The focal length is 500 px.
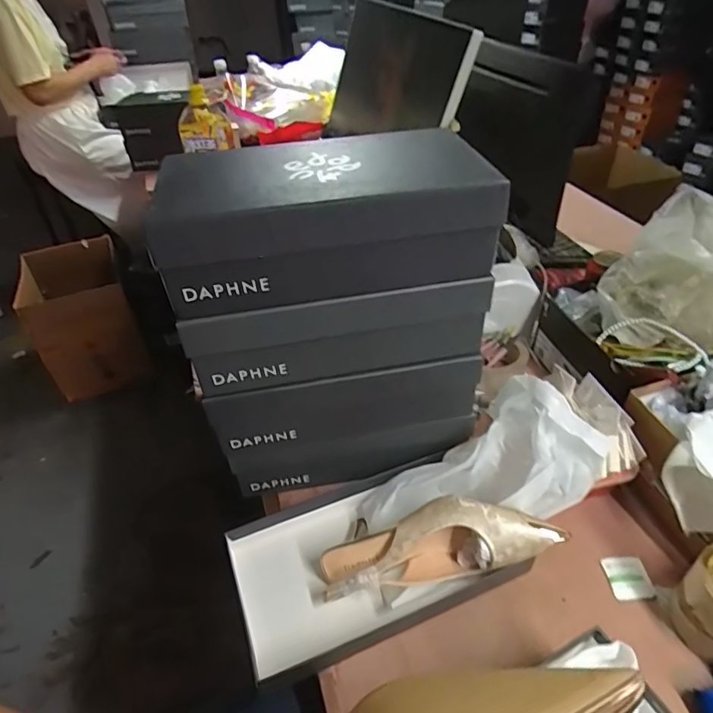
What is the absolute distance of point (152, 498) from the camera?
4.779 feet

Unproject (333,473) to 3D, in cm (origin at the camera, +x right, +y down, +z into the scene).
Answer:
(-2.9, 14.8, 63.2)

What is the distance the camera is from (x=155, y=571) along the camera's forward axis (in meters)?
1.265

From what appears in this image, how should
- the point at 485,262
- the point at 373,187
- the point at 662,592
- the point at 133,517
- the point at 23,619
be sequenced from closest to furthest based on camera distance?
1. the point at 373,187
2. the point at 485,262
3. the point at 662,592
4. the point at 23,619
5. the point at 133,517

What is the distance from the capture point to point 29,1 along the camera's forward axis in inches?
51.42

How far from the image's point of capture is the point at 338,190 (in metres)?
0.416

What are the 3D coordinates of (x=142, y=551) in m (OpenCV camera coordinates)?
(-0.564, 0.516, 1.320)

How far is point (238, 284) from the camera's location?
433 millimetres

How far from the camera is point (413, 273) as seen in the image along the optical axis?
0.460 metres

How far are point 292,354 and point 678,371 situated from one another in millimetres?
477

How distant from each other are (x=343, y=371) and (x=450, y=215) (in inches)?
7.48

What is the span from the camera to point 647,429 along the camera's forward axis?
0.575 metres

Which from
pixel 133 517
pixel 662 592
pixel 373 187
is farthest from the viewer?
pixel 133 517

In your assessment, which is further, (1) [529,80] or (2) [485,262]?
(1) [529,80]

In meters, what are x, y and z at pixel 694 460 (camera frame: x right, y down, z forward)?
(0.338, 0.104, 0.501)

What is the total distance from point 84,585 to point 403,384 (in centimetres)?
115.3

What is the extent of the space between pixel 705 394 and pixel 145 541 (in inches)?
51.93

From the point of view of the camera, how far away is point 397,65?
95.1cm

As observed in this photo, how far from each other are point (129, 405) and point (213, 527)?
1.879 ft

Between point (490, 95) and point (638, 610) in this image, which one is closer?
point (638, 610)

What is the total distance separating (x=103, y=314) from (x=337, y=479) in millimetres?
1239

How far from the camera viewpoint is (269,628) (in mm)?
514

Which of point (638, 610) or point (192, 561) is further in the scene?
point (192, 561)
